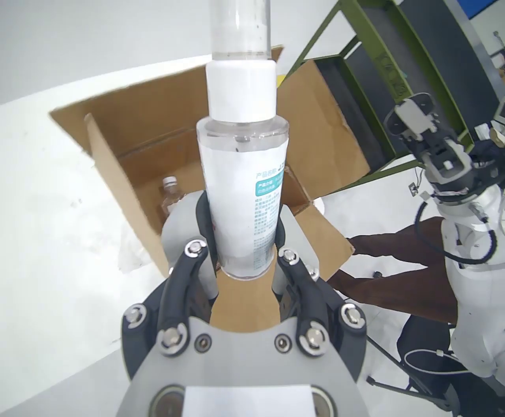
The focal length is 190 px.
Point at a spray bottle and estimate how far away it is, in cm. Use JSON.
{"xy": [242, 139], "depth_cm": 7.2}
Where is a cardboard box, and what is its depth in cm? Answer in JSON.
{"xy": [137, 132], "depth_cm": 25.9}
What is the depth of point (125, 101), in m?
0.199
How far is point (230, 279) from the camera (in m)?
0.300
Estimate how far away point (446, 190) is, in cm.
24.5
